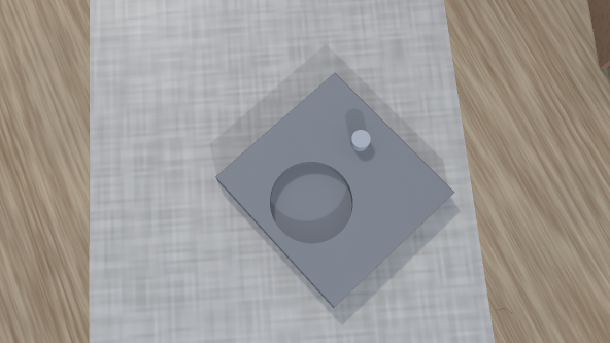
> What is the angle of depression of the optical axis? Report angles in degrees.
77
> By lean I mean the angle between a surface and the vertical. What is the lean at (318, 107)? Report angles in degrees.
90
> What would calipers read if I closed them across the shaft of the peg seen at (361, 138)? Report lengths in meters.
0.01
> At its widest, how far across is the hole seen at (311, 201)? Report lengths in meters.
0.05
